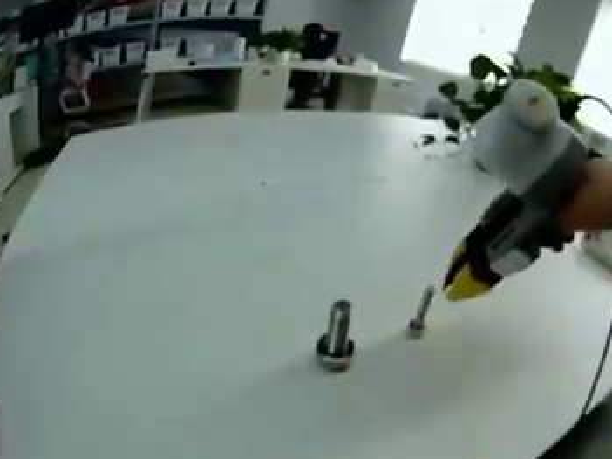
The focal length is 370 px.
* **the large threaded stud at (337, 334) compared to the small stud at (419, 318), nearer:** The large threaded stud
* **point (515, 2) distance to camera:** 2919 millimeters
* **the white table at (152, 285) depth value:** 418 millimeters
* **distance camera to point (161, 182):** 672 millimeters
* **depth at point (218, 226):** 538 millimeters
